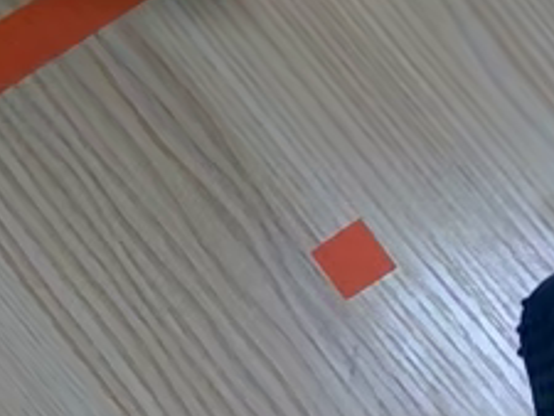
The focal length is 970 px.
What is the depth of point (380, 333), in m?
0.302
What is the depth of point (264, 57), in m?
0.316
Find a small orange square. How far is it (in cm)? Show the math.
Location: (350, 257)
Endpoints: (336, 234), (370, 285)
Size in the image = sqrt((370 - 336)^2 + (285 - 234)^2) = 61 px
True size ≈ 1.9 cm
Depth = focal length * true size / size in the image = 970 * 1.9 / 61 = 30.2 cm
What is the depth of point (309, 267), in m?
0.303
